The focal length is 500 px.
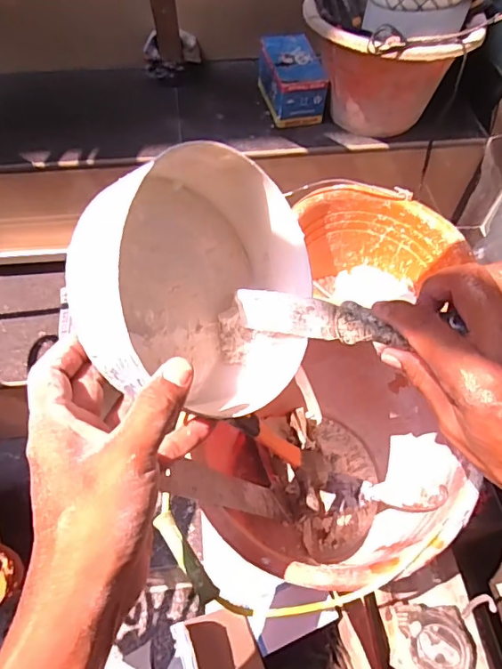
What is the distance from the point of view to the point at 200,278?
1.279 feet

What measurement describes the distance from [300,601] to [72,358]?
342mm

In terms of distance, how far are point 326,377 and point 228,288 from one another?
0.284 metres

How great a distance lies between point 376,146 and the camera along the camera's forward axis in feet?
2.671

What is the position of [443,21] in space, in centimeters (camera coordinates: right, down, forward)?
(27.6, -44.9, 71.1)

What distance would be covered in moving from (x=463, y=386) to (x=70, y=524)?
0.697ft

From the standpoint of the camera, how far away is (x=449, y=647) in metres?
0.507

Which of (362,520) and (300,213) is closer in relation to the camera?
(362,520)

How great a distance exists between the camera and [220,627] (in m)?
0.455

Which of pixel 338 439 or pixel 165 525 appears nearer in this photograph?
pixel 165 525

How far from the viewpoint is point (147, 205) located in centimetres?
35.5

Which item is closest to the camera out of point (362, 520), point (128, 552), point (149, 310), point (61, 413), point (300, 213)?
point (128, 552)

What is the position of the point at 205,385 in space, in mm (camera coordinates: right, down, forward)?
(-35, 39, 380)

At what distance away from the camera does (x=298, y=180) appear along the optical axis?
0.826 metres

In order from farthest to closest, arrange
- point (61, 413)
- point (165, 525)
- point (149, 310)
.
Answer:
point (165, 525), point (149, 310), point (61, 413)

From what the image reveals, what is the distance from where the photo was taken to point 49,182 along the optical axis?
0.790 metres

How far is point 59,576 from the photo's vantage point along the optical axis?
0.757 feet

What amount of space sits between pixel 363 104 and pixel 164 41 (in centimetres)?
35.0

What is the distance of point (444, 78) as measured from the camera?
2.559 ft

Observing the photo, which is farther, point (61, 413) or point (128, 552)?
point (61, 413)

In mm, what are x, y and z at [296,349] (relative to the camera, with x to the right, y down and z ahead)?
(36, 11, 385)

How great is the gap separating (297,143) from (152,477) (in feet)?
2.245

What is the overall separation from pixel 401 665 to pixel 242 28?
97.5cm
